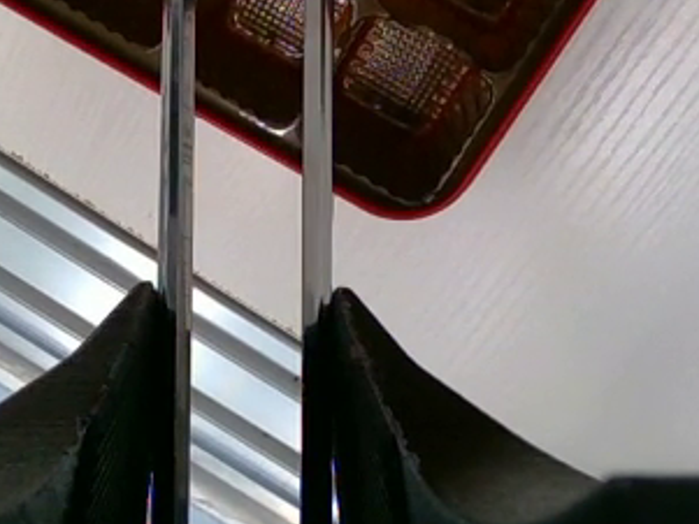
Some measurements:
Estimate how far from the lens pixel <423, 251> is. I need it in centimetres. 31.8
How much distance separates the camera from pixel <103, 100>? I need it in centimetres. 30.8
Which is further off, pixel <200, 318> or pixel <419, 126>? pixel <200, 318>
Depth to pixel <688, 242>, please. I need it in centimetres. 30.4
